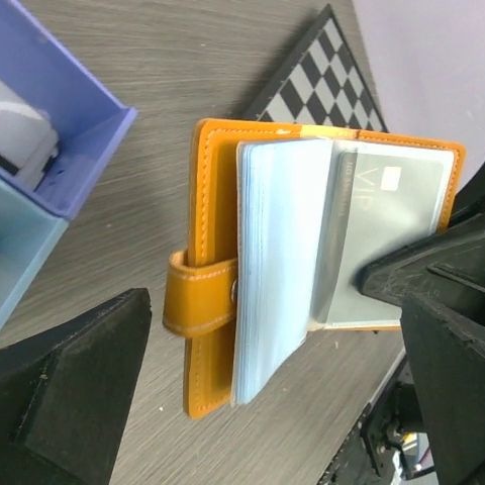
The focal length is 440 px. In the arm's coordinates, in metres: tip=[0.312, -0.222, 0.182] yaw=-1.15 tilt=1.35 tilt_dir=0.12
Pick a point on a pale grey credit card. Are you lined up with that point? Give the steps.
Pale grey credit card: at (389, 197)
Spot straight below the gripper: (264, 298)
Offset right in the picture ≈ 0.059 m
Offset up in the picture ≈ 0.053 m
Picture right, in the arm's axes = (cos(yaw), sin(yaw)) = (cos(-1.15), sin(-1.15)) = (0.408, -0.913)
Picture up, in the arm's axes = (-sin(yaw), cos(yaw)) = (0.913, 0.408)
Move = offset right × picture right + offset up × picture up = 0.059 × (0.408, -0.913) + 0.053 × (0.913, 0.408) = (0.072, -0.032) m
Target = tip + move = (0.312, -0.222) + (0.072, -0.032) = (0.384, -0.254) m
Length of the move = √(0.072² + (-0.032)²) = 0.079 m
Lined up (within 0.02 m)? 0.079 ≥ 0.02, so no
